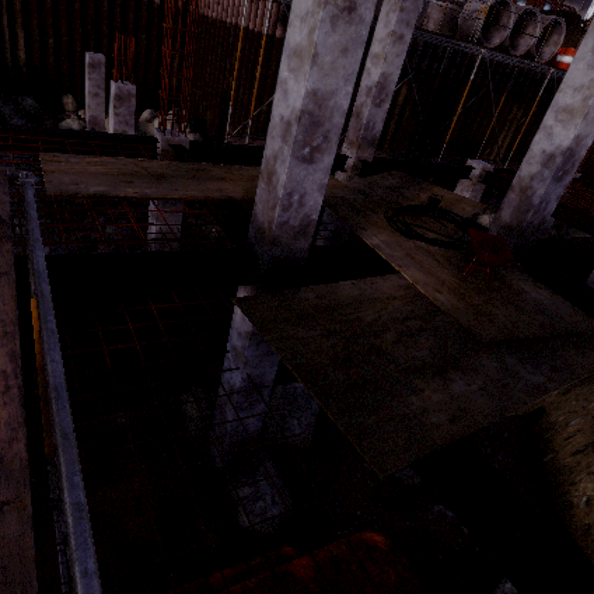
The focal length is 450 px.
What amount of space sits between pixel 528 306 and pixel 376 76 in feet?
23.5

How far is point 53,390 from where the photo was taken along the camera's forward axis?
160 centimetres

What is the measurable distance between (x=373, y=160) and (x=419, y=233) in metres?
5.43

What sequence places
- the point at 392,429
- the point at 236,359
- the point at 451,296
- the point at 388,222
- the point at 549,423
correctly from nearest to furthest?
the point at 392,429
the point at 451,296
the point at 236,359
the point at 388,222
the point at 549,423

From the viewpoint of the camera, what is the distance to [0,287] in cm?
196

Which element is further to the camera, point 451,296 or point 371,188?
point 371,188

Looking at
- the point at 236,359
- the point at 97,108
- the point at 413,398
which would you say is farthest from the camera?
the point at 97,108

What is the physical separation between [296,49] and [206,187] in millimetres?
3188

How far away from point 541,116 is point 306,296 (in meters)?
21.1

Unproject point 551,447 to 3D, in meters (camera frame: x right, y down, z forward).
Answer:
(5.56, 3.32, 10.03)

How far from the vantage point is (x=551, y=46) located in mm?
20229

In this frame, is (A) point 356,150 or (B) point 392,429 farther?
(A) point 356,150

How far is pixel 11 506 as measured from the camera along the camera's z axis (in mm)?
1179

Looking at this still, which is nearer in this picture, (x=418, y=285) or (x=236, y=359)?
(x=418, y=285)

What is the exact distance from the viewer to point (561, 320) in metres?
6.05

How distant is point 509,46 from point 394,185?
42.6ft

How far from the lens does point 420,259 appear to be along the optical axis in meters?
6.72

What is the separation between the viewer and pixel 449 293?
19.6 ft

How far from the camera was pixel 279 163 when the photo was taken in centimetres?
517

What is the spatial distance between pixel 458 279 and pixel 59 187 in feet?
18.8

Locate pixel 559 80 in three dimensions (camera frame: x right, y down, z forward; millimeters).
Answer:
(11528, -9486, 20414)

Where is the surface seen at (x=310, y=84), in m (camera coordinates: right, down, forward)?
(0.13, -2.16, 4.63)

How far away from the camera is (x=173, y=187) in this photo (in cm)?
708
